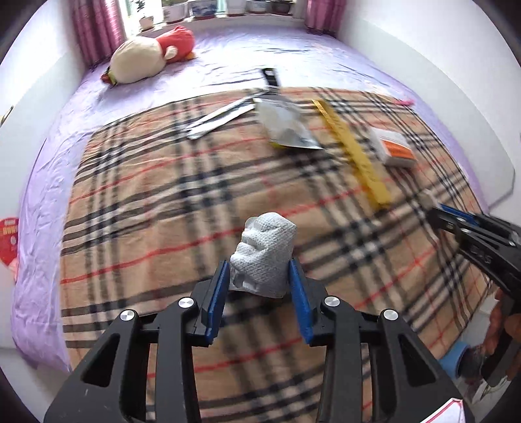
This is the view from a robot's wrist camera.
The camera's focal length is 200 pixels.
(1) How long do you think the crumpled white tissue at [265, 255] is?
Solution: Approximately 5.0 cm
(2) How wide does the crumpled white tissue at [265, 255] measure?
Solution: Approximately 3.4 cm
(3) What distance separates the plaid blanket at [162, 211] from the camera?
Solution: Approximately 14.7 cm
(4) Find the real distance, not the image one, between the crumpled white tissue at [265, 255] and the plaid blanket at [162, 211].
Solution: Approximately 9.4 cm
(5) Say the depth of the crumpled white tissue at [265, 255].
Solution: Approximately 10.7 cm
